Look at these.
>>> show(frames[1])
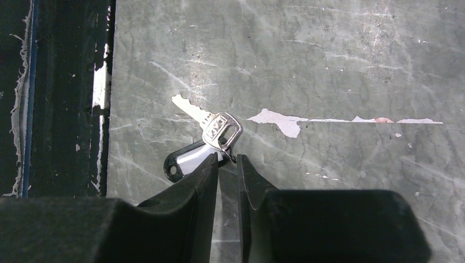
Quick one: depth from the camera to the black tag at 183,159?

Roughly 16.0cm

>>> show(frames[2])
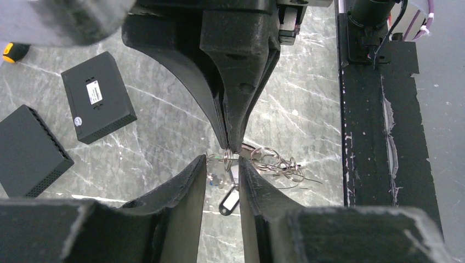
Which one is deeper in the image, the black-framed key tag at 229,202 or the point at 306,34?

The point at 306,34

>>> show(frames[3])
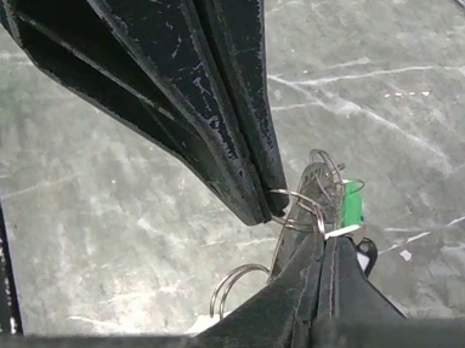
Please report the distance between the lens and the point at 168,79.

Roughly 11.6cm

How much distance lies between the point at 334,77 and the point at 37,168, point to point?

Roughly 23.3cm

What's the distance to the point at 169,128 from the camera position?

Roughly 15.5cm

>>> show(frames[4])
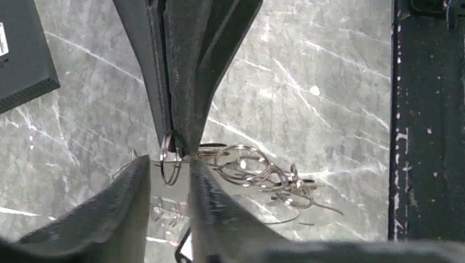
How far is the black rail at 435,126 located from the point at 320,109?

Roughly 10.6cm

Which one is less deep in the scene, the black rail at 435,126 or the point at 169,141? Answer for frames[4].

The point at 169,141

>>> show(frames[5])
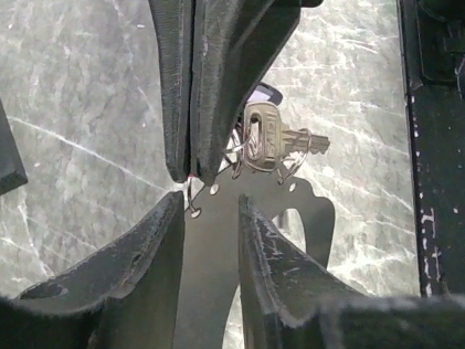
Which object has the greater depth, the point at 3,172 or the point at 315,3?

The point at 3,172

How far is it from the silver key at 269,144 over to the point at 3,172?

Roughly 34.1cm

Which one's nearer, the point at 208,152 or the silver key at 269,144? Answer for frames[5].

The point at 208,152

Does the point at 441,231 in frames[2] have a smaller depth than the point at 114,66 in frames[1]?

No

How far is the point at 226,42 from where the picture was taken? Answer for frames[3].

Roughly 12.0cm

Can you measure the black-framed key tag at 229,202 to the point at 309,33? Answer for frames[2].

Roughly 34.4cm

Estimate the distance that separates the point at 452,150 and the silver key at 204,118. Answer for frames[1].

Roughly 15.3cm

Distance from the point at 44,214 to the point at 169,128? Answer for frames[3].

Roughly 28.6cm

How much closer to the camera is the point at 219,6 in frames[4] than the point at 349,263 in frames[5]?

24.8cm

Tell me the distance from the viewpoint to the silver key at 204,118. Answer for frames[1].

Roughly 16.2cm

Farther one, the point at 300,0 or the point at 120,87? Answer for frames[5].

The point at 120,87

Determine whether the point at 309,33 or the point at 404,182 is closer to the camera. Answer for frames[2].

The point at 404,182

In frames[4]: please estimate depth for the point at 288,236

Roughly 36.4cm

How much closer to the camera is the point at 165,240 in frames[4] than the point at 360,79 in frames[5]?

10.7cm

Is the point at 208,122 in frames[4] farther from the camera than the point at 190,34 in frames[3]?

Yes

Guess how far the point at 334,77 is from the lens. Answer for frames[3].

Roughly 40.6cm

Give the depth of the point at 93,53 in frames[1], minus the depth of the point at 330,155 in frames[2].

-18.9cm

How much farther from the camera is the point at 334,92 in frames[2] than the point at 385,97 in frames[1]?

25.6cm

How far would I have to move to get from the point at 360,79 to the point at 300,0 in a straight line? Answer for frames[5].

Roughly 31.8cm

